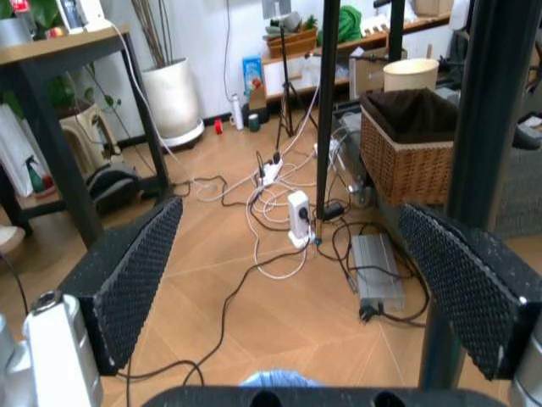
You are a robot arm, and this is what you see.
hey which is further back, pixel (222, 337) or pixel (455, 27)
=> Pixel (455, 27) is the more distant one.
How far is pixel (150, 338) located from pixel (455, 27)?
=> About 255 centimetres apart.
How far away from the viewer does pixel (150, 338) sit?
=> Depth: 97 centimetres.
